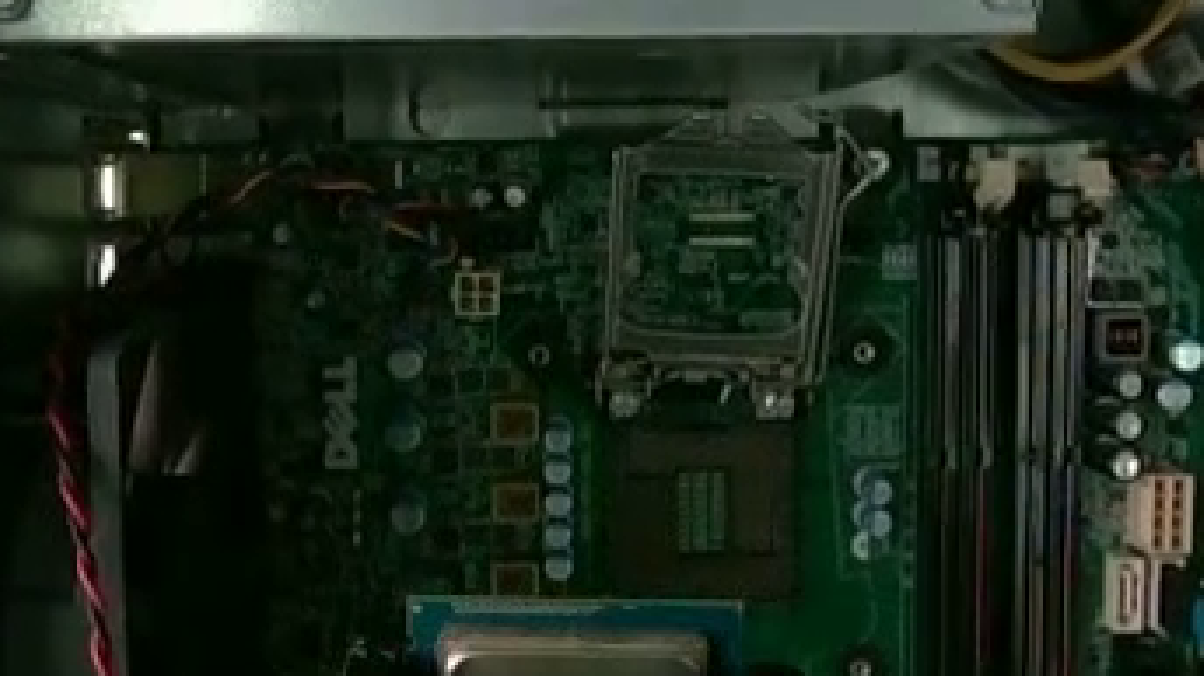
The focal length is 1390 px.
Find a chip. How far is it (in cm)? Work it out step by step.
Pixel: (701, 492)
Endpoints: (610, 513), (796, 513)
Apparent size = 796 - 610 = 186 px
True size ≈ 4.3 cm
Distance = focal length · true size / apparent size = 1390 · 4.3 / 186 = 32.1 cm
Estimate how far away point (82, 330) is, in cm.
18.9
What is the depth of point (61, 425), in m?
0.178
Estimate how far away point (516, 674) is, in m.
0.156
